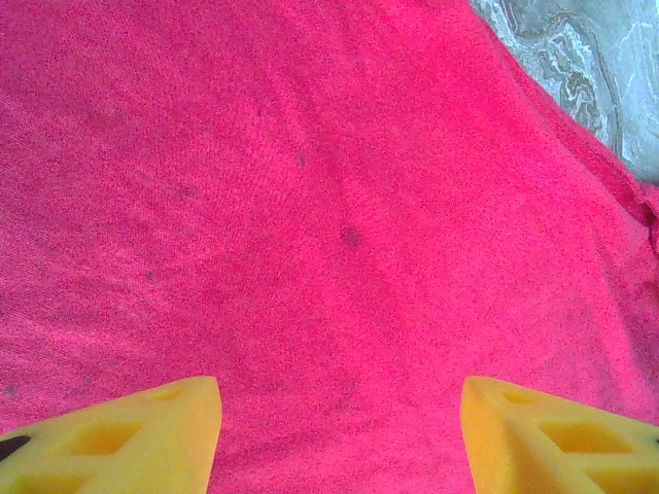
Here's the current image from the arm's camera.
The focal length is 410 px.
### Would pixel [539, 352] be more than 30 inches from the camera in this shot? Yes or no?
No

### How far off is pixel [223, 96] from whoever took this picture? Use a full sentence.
The camera is separated from pixel [223, 96] by 6.0 inches.

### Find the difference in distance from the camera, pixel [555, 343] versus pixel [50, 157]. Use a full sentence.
Pixel [555, 343] is more remote from the camera than pixel [50, 157] by 6.1 inches.

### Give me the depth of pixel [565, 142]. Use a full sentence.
Seen from the camera, pixel [565, 142] lies at a depth of 10.4 inches.

